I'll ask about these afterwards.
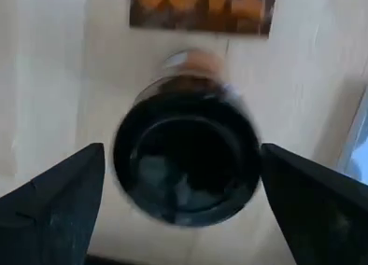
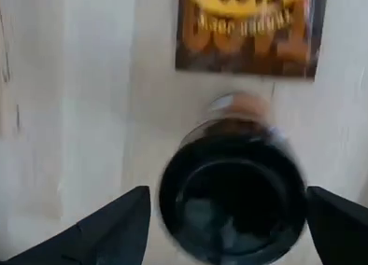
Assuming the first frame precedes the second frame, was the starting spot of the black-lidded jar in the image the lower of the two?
no
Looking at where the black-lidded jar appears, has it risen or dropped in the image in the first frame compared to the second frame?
risen
